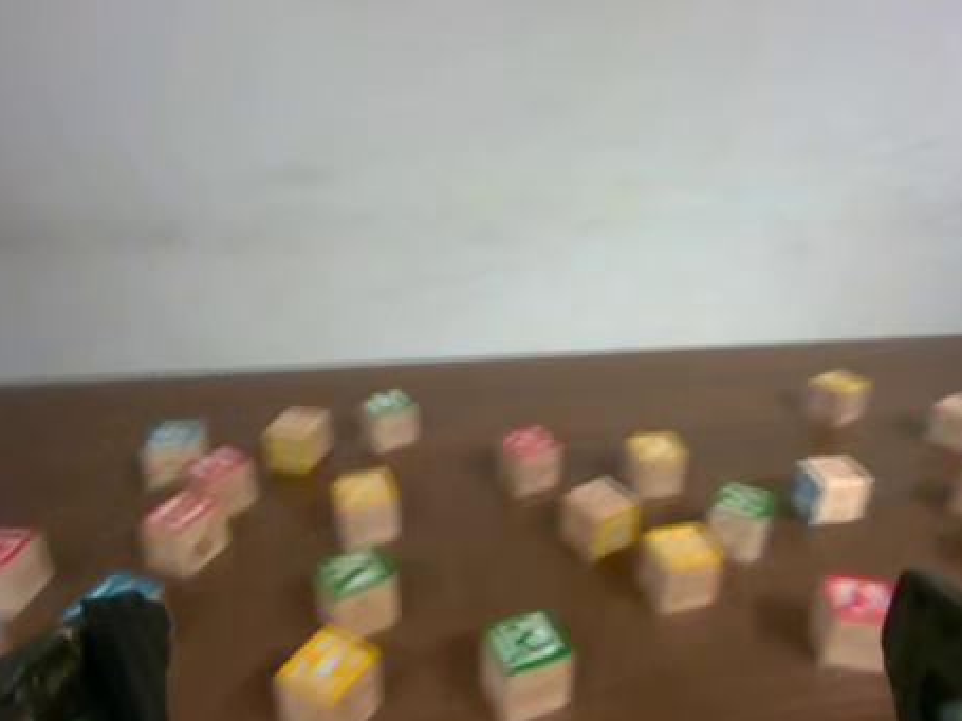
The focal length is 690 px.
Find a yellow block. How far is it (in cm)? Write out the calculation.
Position in the image: (337, 654)
Opposite edges: (300, 692), (356, 637)
Size in the image = sqrt((356 - 300)^2 + (692 - 637)^2) = 78 px
Real size ≈ 3.1 cm
Depth = focal length * real size / size in the image = 690 * 3.1 / 78 = 27.4 cm
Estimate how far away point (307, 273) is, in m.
0.596
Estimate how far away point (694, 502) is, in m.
0.450
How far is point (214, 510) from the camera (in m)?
0.392
